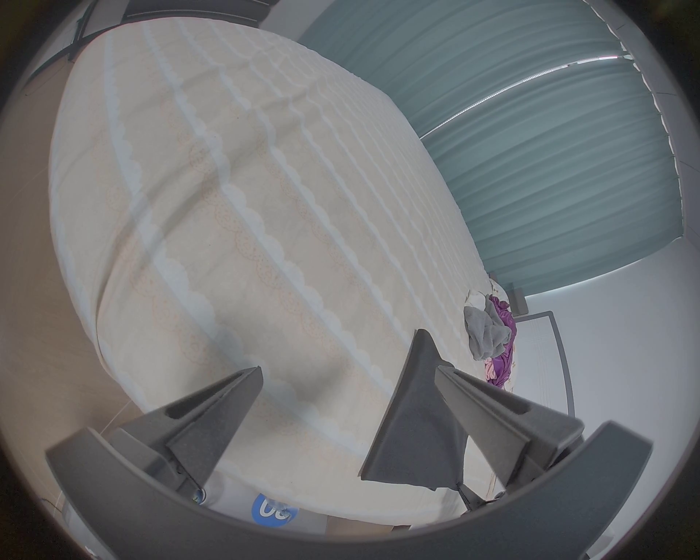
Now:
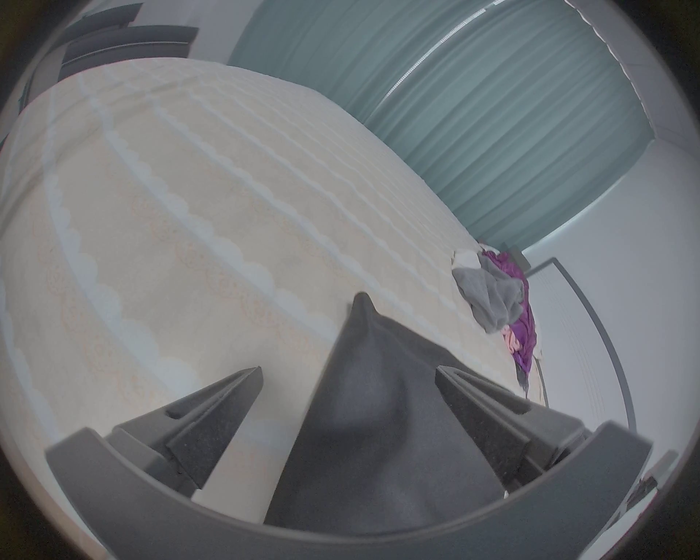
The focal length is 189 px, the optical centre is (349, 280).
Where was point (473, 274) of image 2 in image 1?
[478, 314]
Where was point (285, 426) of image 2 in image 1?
[392, 383]
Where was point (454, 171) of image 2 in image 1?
[488, 208]
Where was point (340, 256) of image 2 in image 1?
[414, 297]
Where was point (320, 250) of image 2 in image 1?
[407, 294]
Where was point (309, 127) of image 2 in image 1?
[394, 165]
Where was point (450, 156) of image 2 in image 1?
[488, 193]
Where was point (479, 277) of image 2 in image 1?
[481, 318]
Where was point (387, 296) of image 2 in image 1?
[430, 324]
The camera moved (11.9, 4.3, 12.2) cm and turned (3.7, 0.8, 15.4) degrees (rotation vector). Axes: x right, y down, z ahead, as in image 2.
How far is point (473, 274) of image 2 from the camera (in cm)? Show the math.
Same point in image 1: (478, 314)
Lens distortion: too large to triangulate
Depth by eye ≈ 36.1 cm
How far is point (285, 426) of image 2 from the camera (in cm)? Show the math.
Same point in image 1: (392, 383)
Lens distortion: too large to triangulate
Depth by eye ≈ 8.5 cm
